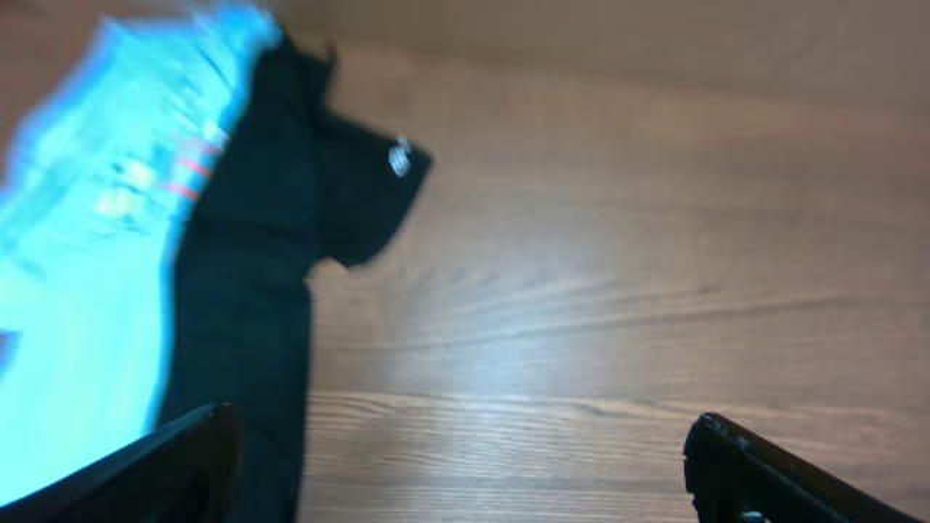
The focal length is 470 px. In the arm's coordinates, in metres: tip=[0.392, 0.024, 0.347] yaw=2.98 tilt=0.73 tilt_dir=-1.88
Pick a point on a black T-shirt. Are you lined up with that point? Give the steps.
Black T-shirt: pixel (305, 202)
Where the gripper would land, going straight down: (415, 399)
Gap right in the image ~ -0.110 m
Gap up in the image ~ 0.179 m
Image right, in the arm's axes = (cos(yaw), sin(yaw)) = (cos(2.98), sin(2.98)) = (-0.987, 0.161)
Image up, in the arm's axes = (-sin(yaw), cos(yaw)) = (-0.161, -0.987)
Move = gap right * image right + gap up * image up = -0.110 * (-0.987, 0.161) + 0.179 * (-0.161, -0.987) = (0.080, -0.194) m
New position = tip + move = (0.392, 0.024) + (0.080, -0.194) = (0.472, -0.170) m
Length of the move = sqrt(0.080**2 + (-0.194)**2) = 0.210 m
Lined up (within 0.02 m)? 0.210 >= 0.02, so no
